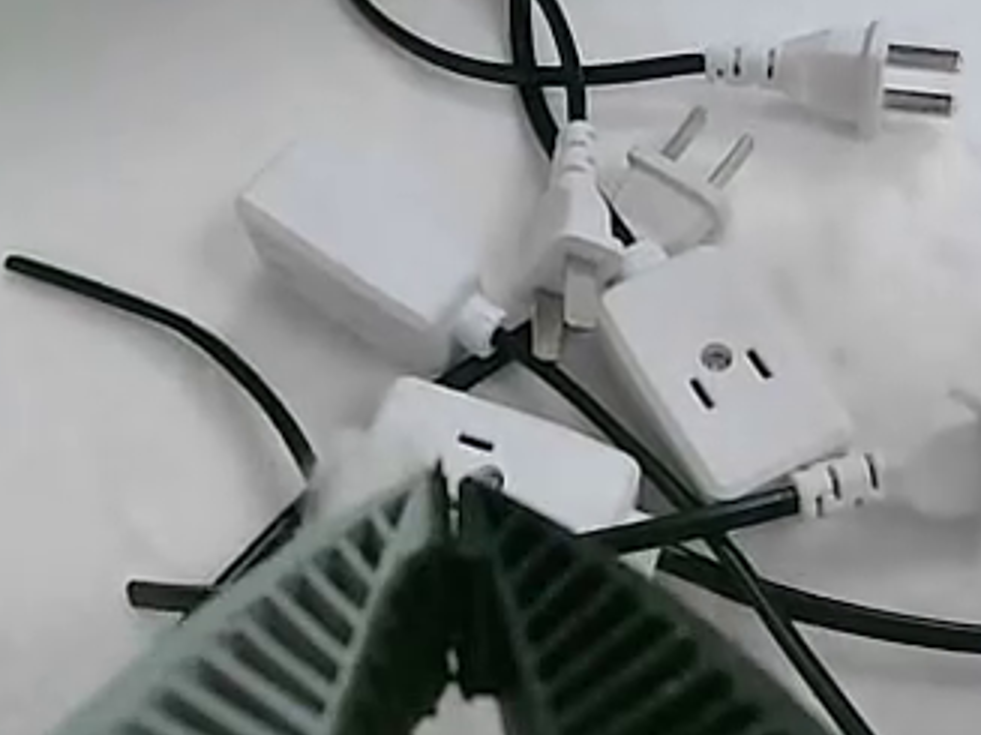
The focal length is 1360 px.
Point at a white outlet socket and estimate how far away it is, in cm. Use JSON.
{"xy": [703, 349], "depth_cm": 23.2}
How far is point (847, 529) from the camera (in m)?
0.228
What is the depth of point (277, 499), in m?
0.239
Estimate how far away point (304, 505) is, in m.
0.233
